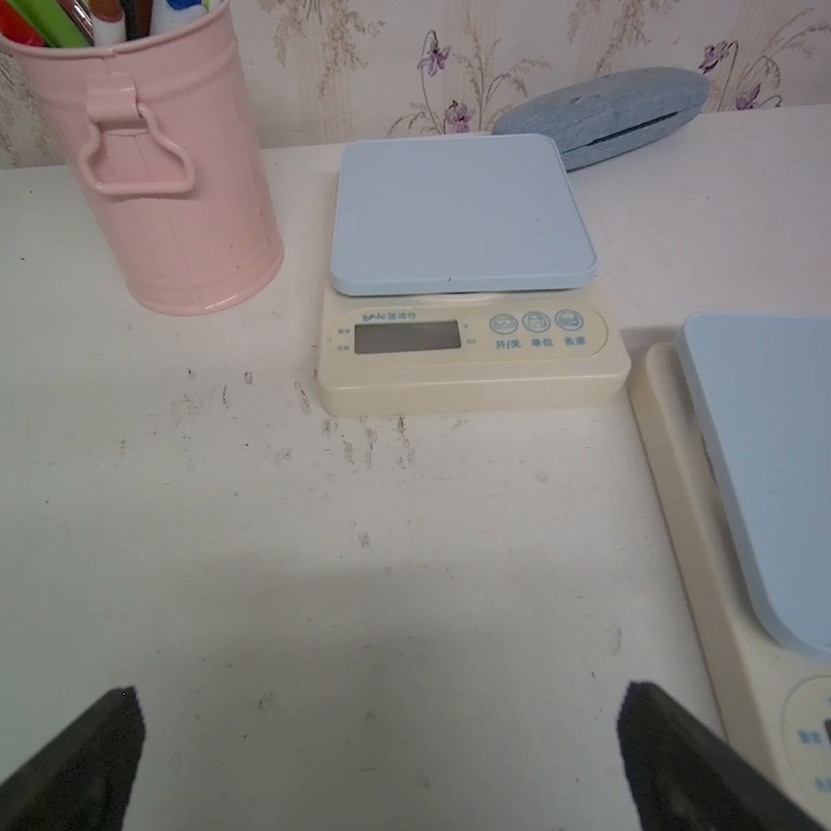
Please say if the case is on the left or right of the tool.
right
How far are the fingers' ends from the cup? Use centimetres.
around 20.9cm
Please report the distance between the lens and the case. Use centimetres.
around 30.9cm
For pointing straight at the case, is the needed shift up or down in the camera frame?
up
